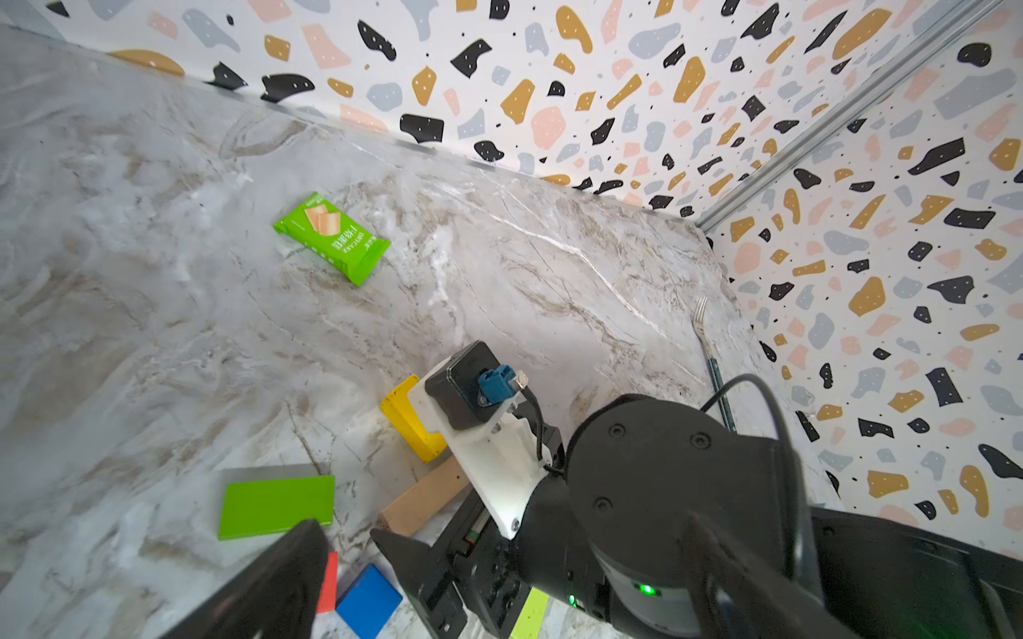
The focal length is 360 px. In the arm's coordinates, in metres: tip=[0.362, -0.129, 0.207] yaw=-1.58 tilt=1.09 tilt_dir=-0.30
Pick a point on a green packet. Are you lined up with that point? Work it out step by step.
Green packet: at (317, 224)
Spot straight below the gripper: (362, 562)
Error right in the picture ≈ -0.087 m
Error up in the picture ≈ 0.241 m
Picture right, in the arm's axes = (cos(yaw), sin(yaw)) = (cos(-1.58), sin(-1.58)) = (-0.009, -1.000)
Picture up, in the arm's axes = (-sin(yaw), cos(yaw)) = (1.000, -0.009)
Move = error right · picture right + error up · picture up = -0.087 · (-0.009, -1.000) + 0.241 · (1.000, -0.009) = (0.242, 0.085) m
Target = tip + move = (0.362, -0.129) + (0.242, 0.085) = (0.604, -0.044) m
Length of the move = √(0.242² + 0.085²) = 0.256 m
Lined up (within 0.02 m)? 0.256 ≥ 0.02, so no
